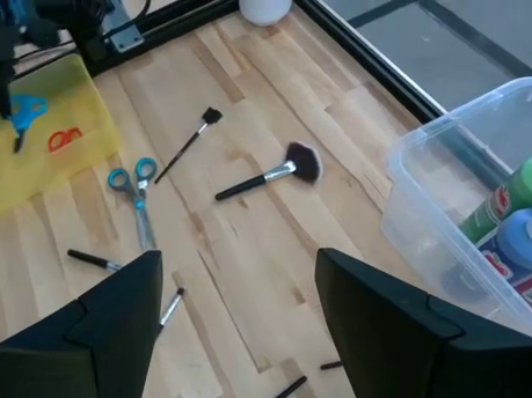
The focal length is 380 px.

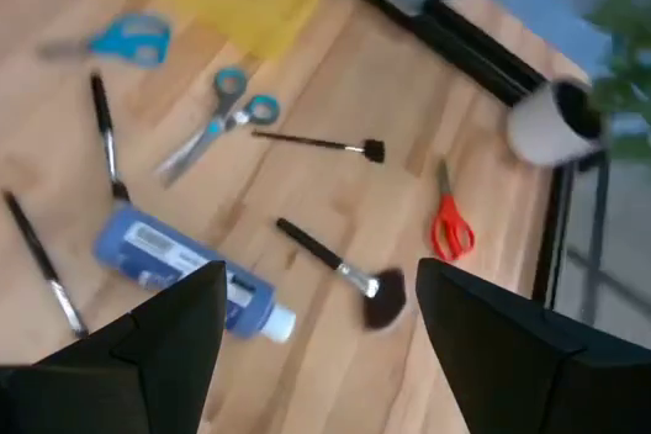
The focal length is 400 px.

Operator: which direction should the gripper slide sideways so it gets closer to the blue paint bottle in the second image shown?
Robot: Left.
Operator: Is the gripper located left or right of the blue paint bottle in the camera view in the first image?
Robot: Left.
